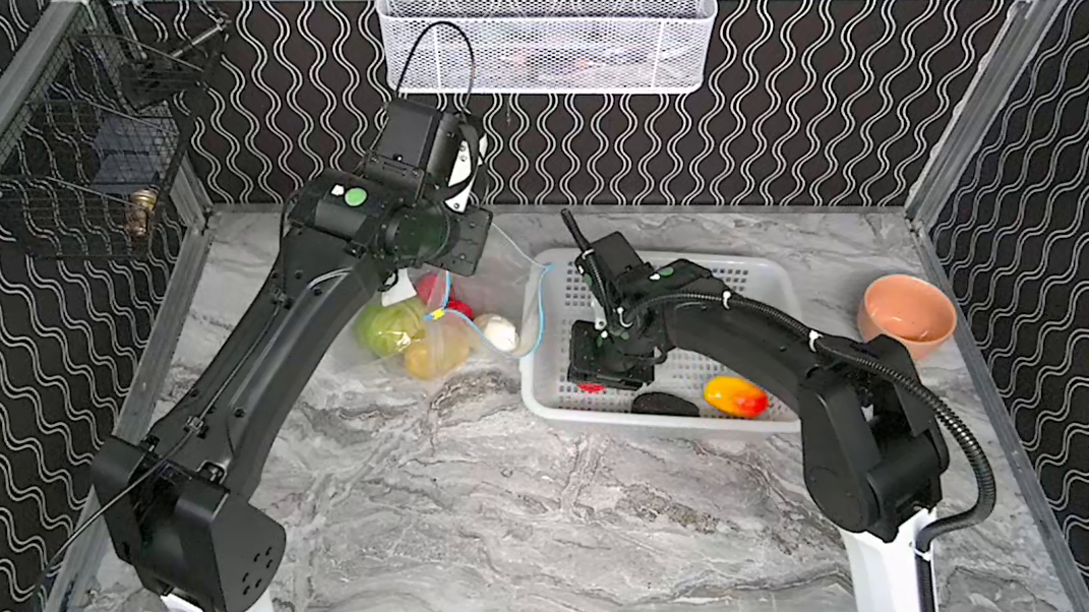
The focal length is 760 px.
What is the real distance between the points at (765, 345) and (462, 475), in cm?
46.2
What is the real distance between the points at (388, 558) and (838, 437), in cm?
54.6
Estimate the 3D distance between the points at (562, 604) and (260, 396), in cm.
50.9
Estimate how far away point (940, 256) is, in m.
1.23
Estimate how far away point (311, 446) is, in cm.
96.7
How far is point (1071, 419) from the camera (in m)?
0.93
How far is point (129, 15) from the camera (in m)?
0.99
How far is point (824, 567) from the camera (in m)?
0.87
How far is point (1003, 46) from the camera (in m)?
1.02
